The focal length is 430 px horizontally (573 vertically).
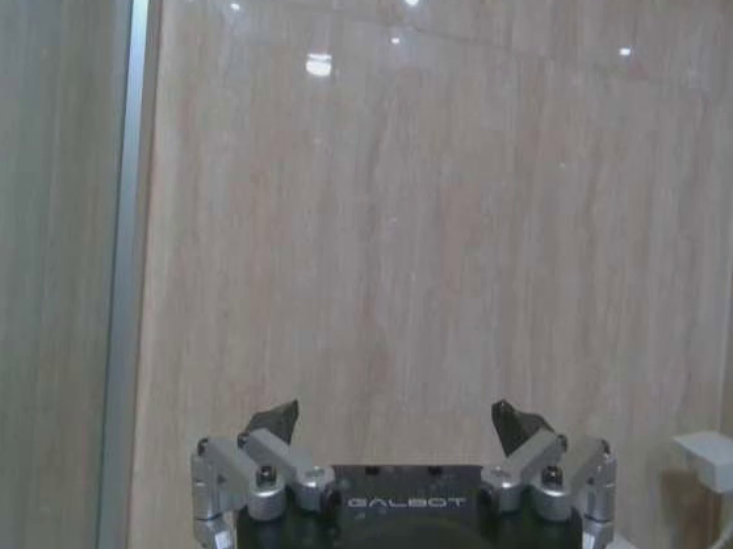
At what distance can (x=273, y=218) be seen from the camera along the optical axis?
68.3 cm

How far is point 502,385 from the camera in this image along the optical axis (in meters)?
0.728

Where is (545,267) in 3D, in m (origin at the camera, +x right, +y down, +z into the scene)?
(0.313, -0.009, 0.734)

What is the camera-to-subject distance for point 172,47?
0.664 meters

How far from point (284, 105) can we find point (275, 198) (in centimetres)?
11.2

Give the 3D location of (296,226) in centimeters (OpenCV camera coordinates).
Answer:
(-11.1, -5.7, 68.7)

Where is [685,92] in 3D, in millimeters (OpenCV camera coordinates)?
(584, -250, 762)

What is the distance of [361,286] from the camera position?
0.699 m

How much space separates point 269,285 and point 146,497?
30.9 centimetres

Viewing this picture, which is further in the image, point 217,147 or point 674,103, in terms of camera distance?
point 674,103

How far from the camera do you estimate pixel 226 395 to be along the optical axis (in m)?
0.677

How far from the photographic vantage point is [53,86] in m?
0.639

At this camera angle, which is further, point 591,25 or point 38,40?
point 591,25

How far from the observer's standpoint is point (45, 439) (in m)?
0.627

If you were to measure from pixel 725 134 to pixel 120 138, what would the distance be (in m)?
1.040

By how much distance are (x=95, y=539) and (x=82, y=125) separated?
45.4cm

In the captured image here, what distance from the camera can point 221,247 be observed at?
26.55 inches

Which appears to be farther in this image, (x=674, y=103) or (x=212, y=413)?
(x=674, y=103)

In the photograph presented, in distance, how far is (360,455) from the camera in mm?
704

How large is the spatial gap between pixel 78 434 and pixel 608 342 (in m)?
0.866

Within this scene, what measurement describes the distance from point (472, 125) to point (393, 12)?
7.45 inches
